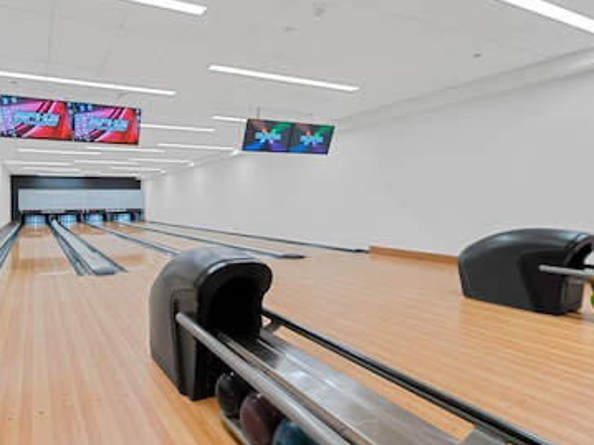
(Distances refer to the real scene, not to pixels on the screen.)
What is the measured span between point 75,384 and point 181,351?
659 mm

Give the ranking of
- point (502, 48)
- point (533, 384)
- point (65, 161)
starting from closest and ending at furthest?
1. point (533, 384)
2. point (502, 48)
3. point (65, 161)

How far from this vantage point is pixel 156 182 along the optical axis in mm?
18345

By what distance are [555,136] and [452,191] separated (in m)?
1.54

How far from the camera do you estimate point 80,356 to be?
93.4 inches

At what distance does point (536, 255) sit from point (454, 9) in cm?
242

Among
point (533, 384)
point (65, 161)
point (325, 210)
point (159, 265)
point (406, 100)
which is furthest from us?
point (65, 161)

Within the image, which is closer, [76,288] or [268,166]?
[76,288]

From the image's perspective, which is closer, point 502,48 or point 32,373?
point 32,373

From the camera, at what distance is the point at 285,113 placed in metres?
7.51

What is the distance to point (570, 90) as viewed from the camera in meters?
5.97

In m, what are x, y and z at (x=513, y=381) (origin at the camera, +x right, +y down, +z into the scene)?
(1.18, 0.91, 2.65)

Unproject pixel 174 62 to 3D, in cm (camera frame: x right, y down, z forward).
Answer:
(-150, -194, 431)

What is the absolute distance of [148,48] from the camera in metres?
3.85

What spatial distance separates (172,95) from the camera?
561 cm

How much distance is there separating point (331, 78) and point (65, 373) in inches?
194

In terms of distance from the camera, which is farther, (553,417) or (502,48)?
(502,48)

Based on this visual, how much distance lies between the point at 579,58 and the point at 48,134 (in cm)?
675

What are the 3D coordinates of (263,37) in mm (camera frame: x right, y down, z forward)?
(-392, -1933, 3922)

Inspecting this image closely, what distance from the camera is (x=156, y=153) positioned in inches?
433

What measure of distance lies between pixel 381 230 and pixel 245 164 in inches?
210

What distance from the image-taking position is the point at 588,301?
4925 mm

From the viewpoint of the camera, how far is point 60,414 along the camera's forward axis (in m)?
1.71
